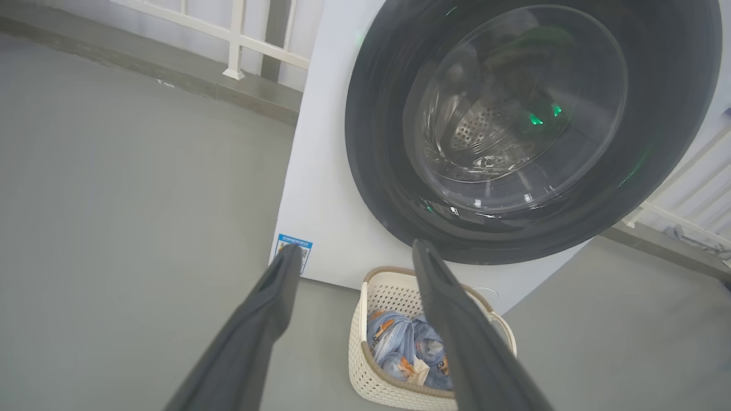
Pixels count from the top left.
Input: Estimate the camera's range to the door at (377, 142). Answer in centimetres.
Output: 37.8 centimetres
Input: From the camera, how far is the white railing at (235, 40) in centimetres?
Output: 105.1 centimetres
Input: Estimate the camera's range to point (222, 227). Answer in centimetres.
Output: 63.4 centimetres
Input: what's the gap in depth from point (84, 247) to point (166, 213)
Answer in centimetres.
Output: 12.1 centimetres
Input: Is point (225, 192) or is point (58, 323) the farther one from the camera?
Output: Point (225, 192)
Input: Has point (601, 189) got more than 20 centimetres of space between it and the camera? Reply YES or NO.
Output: YES
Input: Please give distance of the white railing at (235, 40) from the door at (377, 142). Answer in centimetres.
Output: 99.8 centimetres
